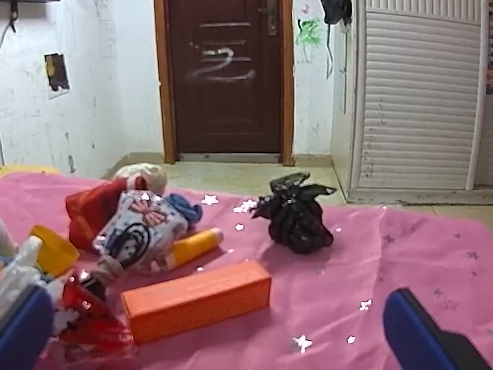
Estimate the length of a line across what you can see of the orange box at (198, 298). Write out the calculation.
Physical span: about 3.3 cm
Edges: (192, 274), (205, 326)
Apparent span = sqrt((205 - 192)^2 + (326 - 274)^2) = 54 px
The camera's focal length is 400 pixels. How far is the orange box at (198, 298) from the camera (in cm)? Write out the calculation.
Depth = focal length * physical span / apparent span = 400 * 3.3 / 54 = 24.4 cm
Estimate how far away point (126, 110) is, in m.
2.75
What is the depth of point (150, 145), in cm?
283.9
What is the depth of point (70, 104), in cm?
202.0
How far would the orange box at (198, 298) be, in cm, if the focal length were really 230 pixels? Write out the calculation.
Depth = focal length * physical span / apparent span = 230 * 3.3 / 54 = 14.1 cm
